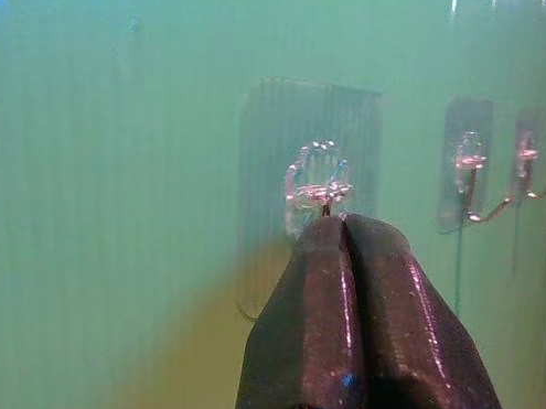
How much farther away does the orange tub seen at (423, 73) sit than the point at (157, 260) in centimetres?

orange tub not found

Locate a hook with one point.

(320, 185)

